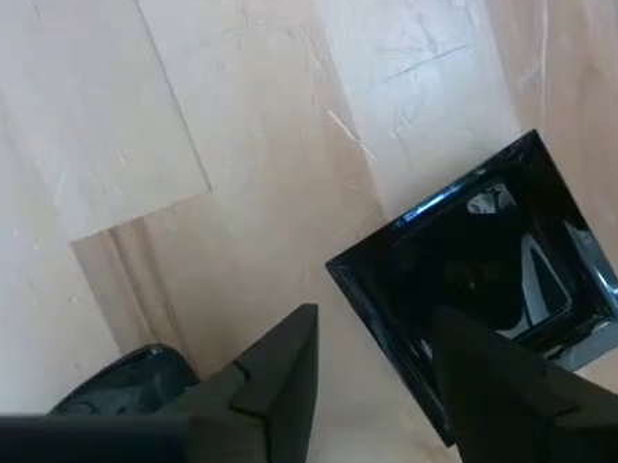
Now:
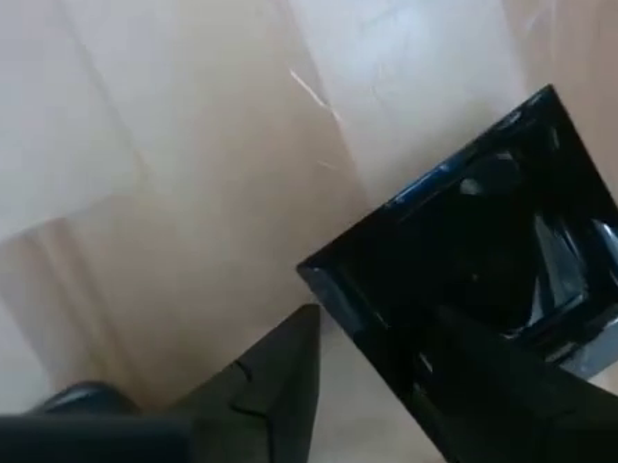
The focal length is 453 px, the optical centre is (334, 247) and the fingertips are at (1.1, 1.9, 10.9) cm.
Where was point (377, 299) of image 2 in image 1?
[390, 297]
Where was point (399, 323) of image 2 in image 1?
[408, 319]
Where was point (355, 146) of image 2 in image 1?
[377, 172]
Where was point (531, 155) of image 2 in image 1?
[519, 184]
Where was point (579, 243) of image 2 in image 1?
[563, 260]
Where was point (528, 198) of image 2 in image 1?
[517, 220]
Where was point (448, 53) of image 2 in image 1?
[455, 102]
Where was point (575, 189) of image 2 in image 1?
[553, 214]
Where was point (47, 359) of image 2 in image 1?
[116, 330]
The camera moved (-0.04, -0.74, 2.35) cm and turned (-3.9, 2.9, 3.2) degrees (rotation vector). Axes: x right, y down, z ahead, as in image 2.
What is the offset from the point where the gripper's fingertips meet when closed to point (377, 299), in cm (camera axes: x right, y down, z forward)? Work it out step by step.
Same point in image 1: (390, 297)
Lens distortion: small
Corrected for the turn = (390, 297) rotated by (3.9, -2.9, -3.2) degrees = (368, 263)
Shift in y = 263 − 299 = -36 px
Pixels from centre = 263 − 247 = 16 px
Depth = (focal length × move down − pixels from centre × move ahead) ÷ shift = (453 × (-0.74) − 16 × 2.35) ÷ (-36) = (-335.22 − 37.6) ÷ (-36) = -372.82 ÷ (-36) = 10.4 cm
Right of the camera = (x − centre x) × depth ÷ focal length = (377 − 334) × 10.4 ÷ 453 = 1.0 cm
Down from the camera = (y − centre y) × depth ÷ focal length = (299 − 247) × 10.4 ÷ 453 = 1.2 cm
Offset = (right, down, depth) − fingertips = (1.0, 1.2, 10.4) − (1.1, 1.9, 10.9) = (-0.1, -0.7, -0.5) cm
Would the fingertips close on that exact spot? yes
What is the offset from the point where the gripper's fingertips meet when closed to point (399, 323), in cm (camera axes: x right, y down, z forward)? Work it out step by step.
Same point in image 1: (408, 319)
Lens distortion: small
Corrected for the turn = (408, 319) rotated by (3.9, -2.9, -3.2) degrees = (387, 284)
Shift in y = 284 − 323 = -39 px
Pixels from centre = 284 − 247 = 37 px
Depth = (focal length × move down − pixels from centre × move ahead) ÷ shift = (453 × (-0.74) − 37 × 2.35) ÷ (-39) = (-335.22 − 86.95) ÷ (-39) = -422.17 ÷ (-39) = 10.8 cm
Right of the camera = (x − centre x) × depth ÷ focal length = (399 − 334) × 10.8 ÷ 453 = 1.5 cm
Down from the camera = (y − centre y) × depth ÷ focal length = (323 − 247) × 10.8 ÷ 453 = 1.8 cm
Offset = (right, down, depth) − fingertips = (1.5, 1.8, 10.8) − (1.1, 1.9, 10.9) = (0.4, -0.1, -0.1) cm
Would the fingertips close on that exact spot? yes
